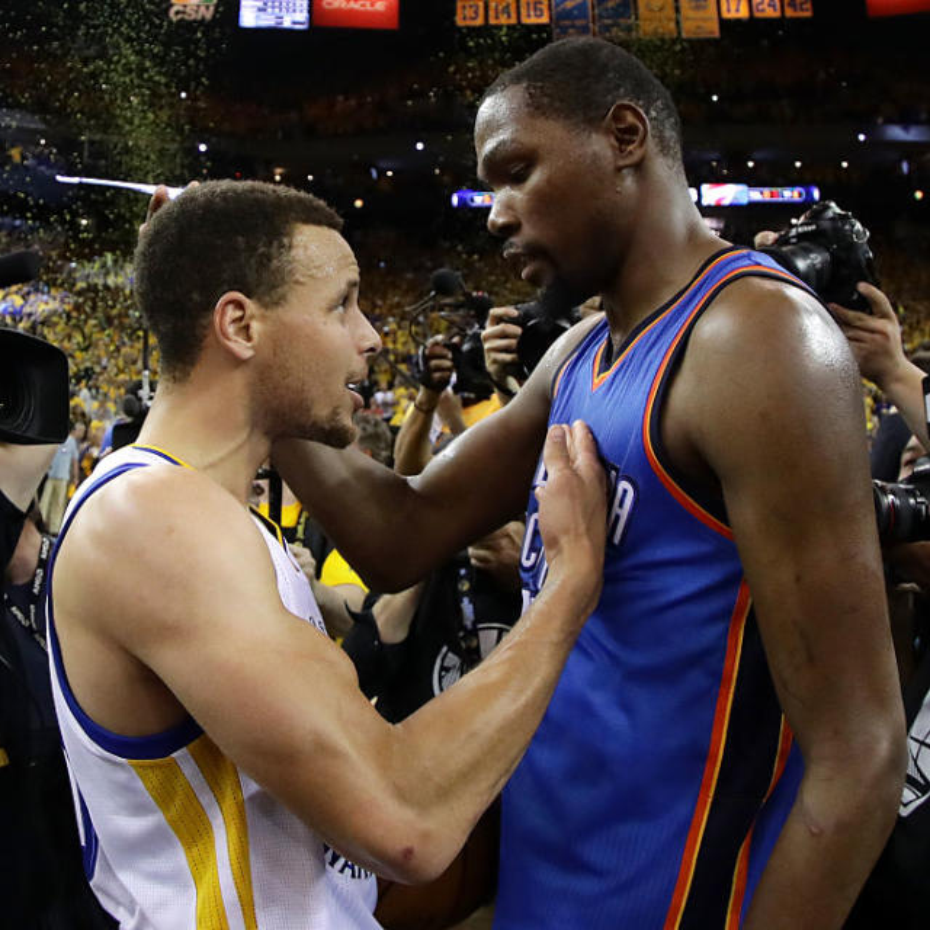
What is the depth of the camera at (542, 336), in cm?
252.3
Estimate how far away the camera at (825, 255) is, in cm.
176.2
